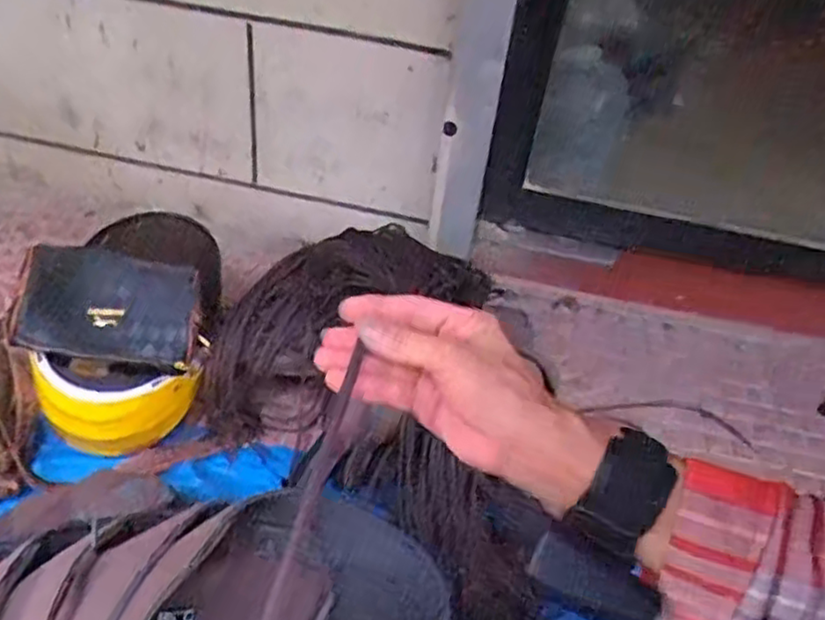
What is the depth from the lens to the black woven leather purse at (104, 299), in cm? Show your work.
Edges: (15, 307), (197, 333)
True size across the line of sight ~ 23.7 cm
Apparent size = sqrt((197 - 15)**2 + (333 - 307)**2) = 184 px
Focal length ~ 700 px
Depth = focal length * true size / apparent size = 700 * 23.7 / 184 = 90.2 cm
